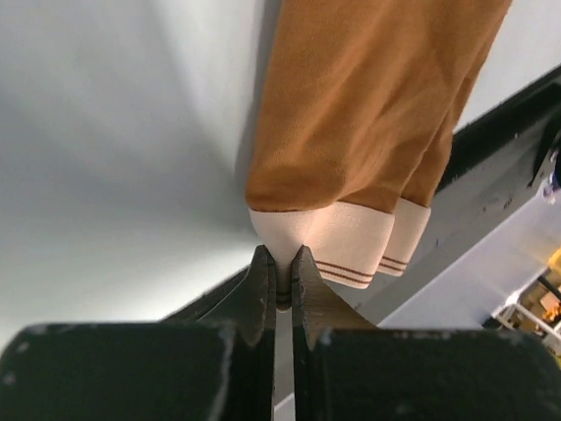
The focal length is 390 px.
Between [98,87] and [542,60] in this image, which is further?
[542,60]

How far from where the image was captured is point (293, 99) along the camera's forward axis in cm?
11.4

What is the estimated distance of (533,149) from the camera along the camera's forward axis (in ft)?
0.954

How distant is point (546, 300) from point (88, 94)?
234.0cm

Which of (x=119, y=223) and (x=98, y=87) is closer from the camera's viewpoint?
(x=98, y=87)

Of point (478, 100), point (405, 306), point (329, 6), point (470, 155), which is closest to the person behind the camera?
point (329, 6)

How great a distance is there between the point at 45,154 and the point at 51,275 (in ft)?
0.131

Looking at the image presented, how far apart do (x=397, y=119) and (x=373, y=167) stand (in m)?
0.020

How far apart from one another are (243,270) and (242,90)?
0.267ft

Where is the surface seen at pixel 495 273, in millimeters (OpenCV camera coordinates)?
(271, 80, 478)

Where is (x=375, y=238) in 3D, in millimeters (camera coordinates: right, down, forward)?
(38, 11, 155)

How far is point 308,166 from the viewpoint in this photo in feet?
0.411

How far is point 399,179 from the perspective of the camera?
154 mm

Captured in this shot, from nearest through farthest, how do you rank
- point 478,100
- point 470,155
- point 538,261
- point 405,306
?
1. point 478,100
2. point 470,155
3. point 405,306
4. point 538,261

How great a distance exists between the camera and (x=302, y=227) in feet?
0.424

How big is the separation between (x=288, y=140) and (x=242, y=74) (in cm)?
2.3

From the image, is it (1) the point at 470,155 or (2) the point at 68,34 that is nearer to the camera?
(2) the point at 68,34

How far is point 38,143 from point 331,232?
102 millimetres

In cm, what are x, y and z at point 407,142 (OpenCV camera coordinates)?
(5.0, -2.7, 15.1)

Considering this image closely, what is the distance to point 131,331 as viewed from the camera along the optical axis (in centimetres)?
3.5

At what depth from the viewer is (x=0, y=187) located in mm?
91

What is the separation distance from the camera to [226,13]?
9.7 centimetres

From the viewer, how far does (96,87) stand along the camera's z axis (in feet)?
0.296
